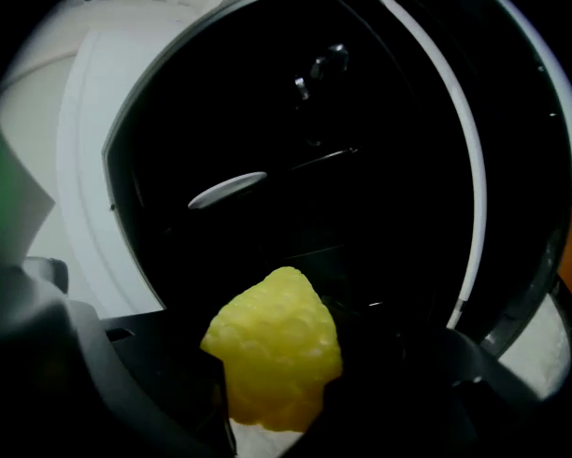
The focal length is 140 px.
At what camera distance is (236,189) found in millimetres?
191

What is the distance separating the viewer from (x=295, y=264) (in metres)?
0.421

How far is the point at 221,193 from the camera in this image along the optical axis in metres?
0.186

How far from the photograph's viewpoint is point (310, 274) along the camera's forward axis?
41.3 cm

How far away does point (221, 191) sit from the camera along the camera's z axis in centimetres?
18.4

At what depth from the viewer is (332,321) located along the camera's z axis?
0.073m

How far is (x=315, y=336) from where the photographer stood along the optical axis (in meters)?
0.062

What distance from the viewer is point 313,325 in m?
0.067

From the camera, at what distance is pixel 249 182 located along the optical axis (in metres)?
0.191
